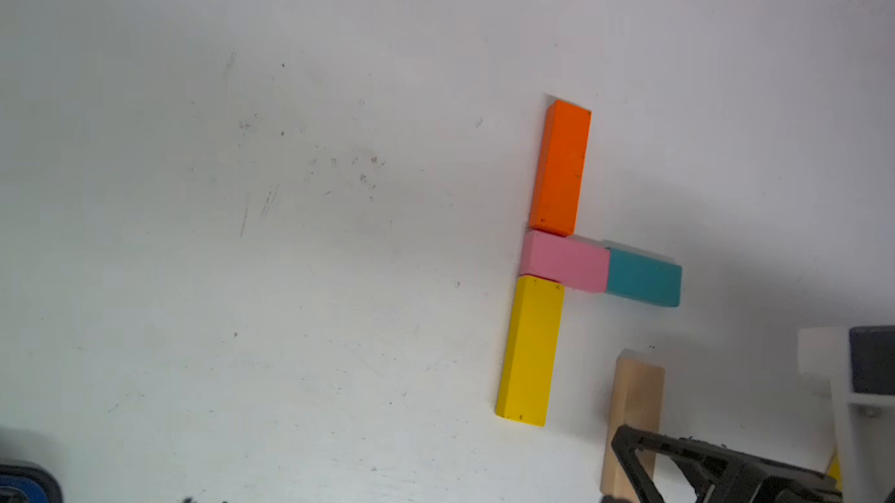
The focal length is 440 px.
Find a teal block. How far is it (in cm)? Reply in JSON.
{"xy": [643, 279], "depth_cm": 30.7}
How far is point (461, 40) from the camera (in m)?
0.318
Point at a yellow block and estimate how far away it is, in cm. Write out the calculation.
Pixel: (539, 295)
Edge pixels: (506, 346), (555, 354)
Apparent size = √((555 - 506)² + (354 - 346)²) = 50 px
Physical size ≈ 3.3 cm
Depth = focal length × physical size / apparent size = 440 × 3.3 / 50 = 29.0 cm
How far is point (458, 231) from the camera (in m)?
0.298
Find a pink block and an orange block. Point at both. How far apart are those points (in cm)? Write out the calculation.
Pink block: pixel (565, 260), depth ≈ 29.7 cm
Orange block: pixel (565, 138), depth ≈ 30.8 cm
Difference across the image ≈ 8.1 cm
Depth difference = 30.8 - 29.7 = 1.1 cm
Distance = √(difference across the image² + depth difference²) = √(8.1² + 1.1²) = 8.2 cm
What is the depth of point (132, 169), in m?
0.262
